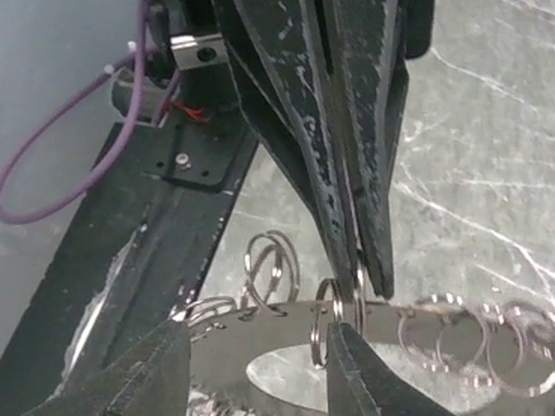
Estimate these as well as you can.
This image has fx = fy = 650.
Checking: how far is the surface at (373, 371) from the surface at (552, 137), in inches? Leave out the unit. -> 18.5
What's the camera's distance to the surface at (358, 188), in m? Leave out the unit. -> 0.150
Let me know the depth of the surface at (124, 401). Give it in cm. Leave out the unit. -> 9.3
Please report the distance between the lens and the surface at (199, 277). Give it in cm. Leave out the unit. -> 48.5
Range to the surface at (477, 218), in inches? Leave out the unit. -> 19.3
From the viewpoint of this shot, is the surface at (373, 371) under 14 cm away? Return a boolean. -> true
